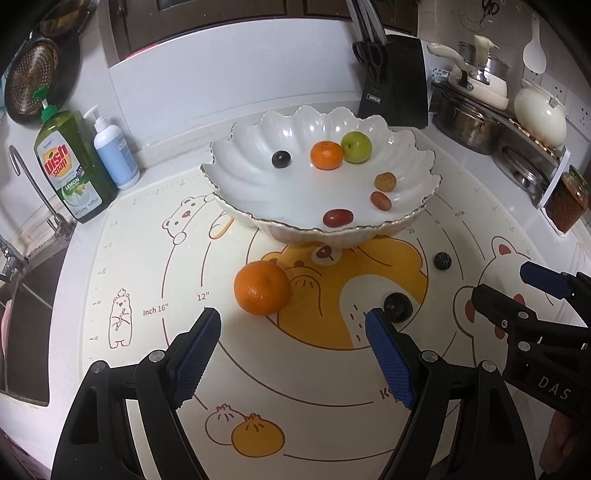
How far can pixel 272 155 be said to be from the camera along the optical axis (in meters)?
0.33

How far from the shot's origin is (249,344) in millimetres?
182

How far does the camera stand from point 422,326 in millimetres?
177

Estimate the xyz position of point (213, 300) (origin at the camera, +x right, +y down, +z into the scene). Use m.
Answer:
(-0.077, 0.048, 0.208)

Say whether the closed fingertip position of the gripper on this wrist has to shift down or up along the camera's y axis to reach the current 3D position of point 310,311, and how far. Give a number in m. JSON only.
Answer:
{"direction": "down", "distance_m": 0.019}

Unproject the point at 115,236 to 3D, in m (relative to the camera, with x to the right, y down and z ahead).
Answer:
(-0.276, -0.022, 0.274)

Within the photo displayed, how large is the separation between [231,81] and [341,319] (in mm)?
448

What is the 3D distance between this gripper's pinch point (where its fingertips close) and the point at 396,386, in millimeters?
75

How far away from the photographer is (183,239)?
25.8 cm

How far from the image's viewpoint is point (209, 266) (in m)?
0.23

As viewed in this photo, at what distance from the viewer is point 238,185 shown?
0.27m

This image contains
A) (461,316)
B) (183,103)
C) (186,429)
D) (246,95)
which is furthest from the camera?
(246,95)

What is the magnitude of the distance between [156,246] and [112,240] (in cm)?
10.3

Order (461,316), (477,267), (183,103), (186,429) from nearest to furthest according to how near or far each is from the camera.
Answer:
1. (186,429)
2. (461,316)
3. (477,267)
4. (183,103)

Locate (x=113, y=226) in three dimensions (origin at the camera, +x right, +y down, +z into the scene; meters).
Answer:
(-0.297, -0.040, 0.289)

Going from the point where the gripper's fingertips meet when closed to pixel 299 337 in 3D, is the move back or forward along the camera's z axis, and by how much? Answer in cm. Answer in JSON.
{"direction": "forward", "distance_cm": 5.3}

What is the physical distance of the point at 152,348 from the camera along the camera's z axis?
0.18 metres

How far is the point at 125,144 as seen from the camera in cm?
30.3

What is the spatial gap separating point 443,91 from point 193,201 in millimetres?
627

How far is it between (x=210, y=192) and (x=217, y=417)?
28.5cm

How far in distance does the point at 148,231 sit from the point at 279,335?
0.765 ft

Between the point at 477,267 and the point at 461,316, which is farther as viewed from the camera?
the point at 477,267

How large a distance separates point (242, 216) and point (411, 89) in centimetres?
44.5

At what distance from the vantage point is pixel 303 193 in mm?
282

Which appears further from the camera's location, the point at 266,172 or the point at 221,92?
the point at 221,92

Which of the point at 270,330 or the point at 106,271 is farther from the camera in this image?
the point at 106,271

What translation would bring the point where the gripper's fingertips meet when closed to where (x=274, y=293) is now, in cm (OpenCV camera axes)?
(-1.4, -0.1, 4.5)
